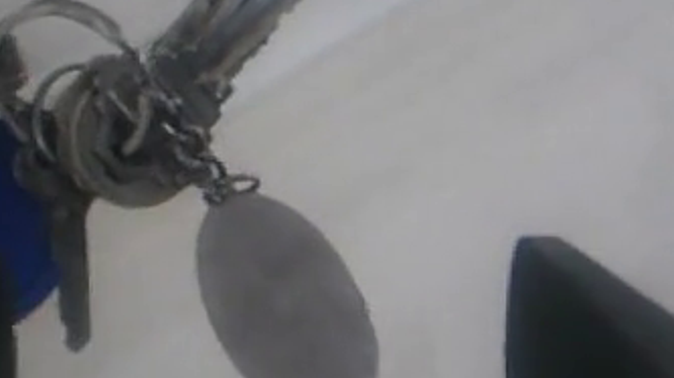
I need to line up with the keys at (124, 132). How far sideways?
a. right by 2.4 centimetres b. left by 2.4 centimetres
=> b
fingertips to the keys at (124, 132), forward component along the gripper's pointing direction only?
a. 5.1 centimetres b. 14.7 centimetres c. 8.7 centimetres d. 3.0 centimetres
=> a
